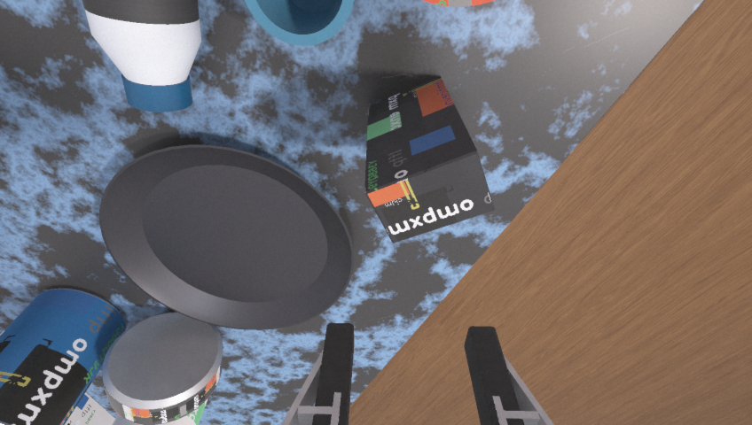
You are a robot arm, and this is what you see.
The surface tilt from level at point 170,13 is 53°.
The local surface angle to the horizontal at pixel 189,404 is 44°.
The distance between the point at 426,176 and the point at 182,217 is 0.20 m.
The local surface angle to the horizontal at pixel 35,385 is 90°.
